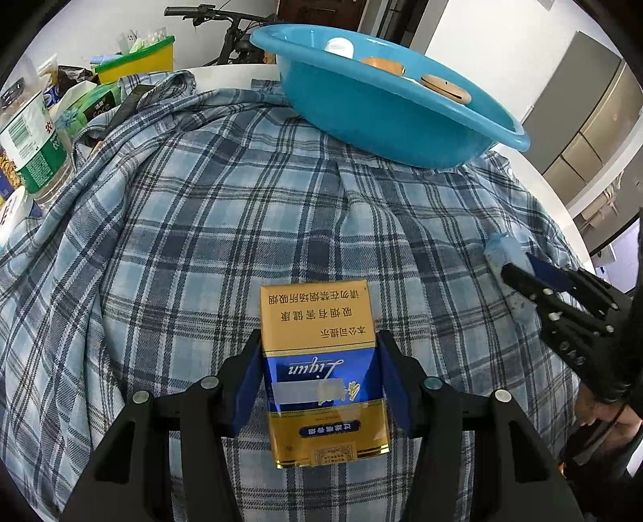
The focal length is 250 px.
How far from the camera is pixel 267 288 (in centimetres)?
11.2

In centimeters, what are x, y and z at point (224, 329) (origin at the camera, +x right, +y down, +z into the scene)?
(-5.6, 3.4, 13.3)

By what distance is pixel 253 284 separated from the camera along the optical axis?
14.9 centimetres

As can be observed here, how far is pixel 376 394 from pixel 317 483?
0.070 meters

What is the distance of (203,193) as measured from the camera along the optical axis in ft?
0.565

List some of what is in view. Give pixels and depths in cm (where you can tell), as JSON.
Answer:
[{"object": "plaid shirt", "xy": [220, 224], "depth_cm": 16.3}, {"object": "yellow-green box", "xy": [137, 60]}, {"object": "water bottle", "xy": [33, 149]}, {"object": "packet", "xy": [502, 256], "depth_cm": 16.8}, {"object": "bicycle", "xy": [229, 45]}]

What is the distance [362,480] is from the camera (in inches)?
4.11

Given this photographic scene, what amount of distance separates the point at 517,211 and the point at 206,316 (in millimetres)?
386

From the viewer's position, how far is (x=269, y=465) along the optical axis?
0.102 meters

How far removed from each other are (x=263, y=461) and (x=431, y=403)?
0.098 metres

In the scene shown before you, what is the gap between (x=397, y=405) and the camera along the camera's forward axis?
3.05 inches

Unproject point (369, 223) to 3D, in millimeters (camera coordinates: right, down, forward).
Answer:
(36, -35, 178)

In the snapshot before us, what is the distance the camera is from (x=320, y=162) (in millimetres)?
209

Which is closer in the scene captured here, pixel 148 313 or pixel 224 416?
pixel 224 416

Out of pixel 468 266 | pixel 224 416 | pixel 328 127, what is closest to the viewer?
pixel 224 416

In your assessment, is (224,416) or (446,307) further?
(446,307)

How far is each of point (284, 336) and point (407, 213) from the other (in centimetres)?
15.4

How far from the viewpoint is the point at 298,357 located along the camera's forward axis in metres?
0.100
